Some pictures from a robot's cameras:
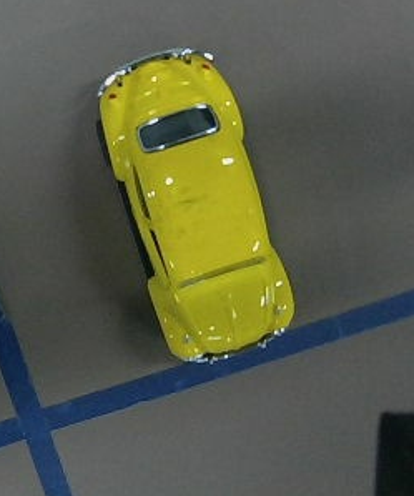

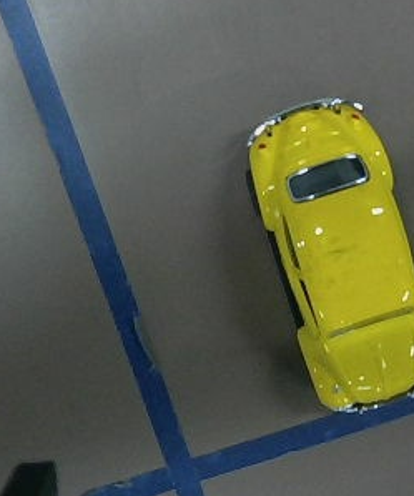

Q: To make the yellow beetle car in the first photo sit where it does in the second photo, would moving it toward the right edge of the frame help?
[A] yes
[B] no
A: [A] yes
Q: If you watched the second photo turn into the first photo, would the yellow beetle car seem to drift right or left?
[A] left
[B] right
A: [A] left
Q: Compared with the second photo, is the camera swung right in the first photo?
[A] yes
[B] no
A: [A] yes
